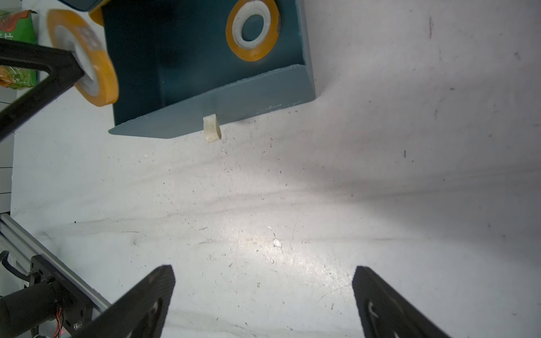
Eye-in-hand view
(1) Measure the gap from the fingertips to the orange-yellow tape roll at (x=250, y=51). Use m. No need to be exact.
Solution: 0.18 m.
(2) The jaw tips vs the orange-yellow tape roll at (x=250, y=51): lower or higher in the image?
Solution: Lower.
